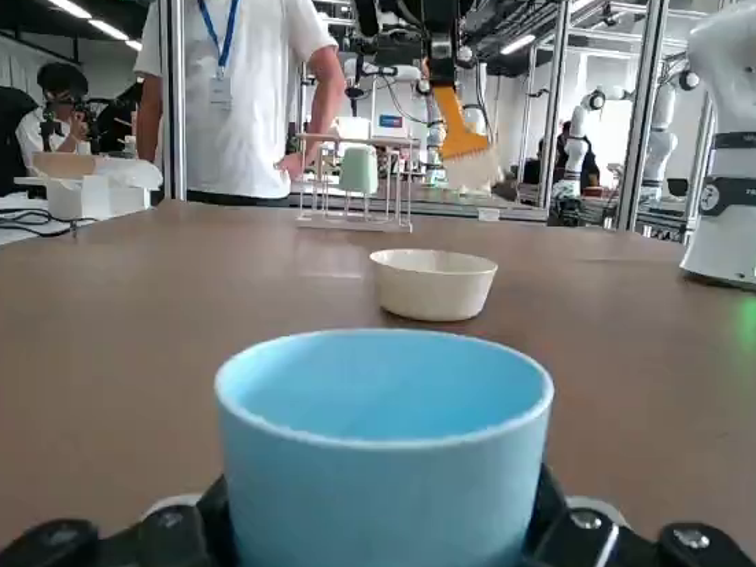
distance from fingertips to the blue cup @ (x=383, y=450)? 7.6 centimeters.
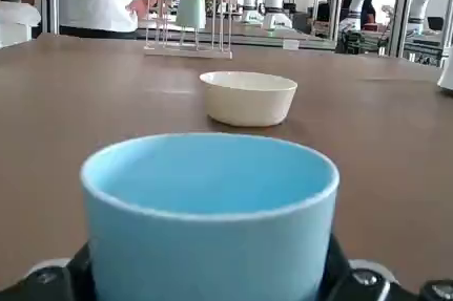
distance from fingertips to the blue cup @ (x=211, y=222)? 7.4 centimeters.
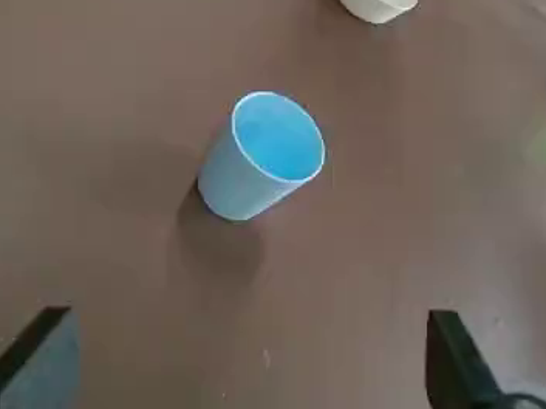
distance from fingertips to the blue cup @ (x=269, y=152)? 31.1 centimeters.
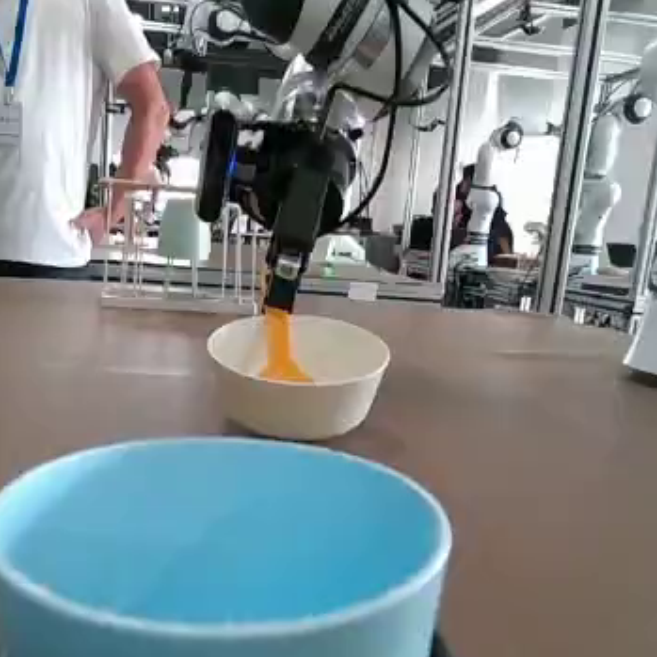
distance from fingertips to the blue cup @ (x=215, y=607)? 0.9 centimeters.
